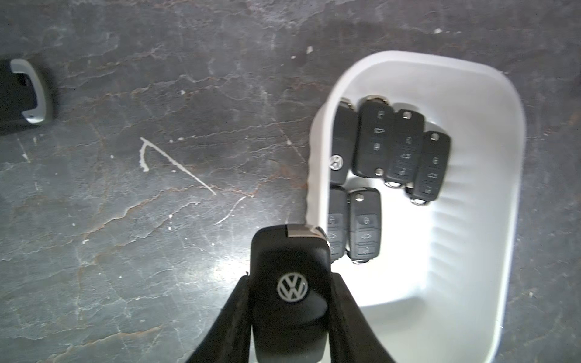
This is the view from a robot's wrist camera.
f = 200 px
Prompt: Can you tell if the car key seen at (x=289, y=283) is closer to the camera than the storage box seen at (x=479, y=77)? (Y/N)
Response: Y

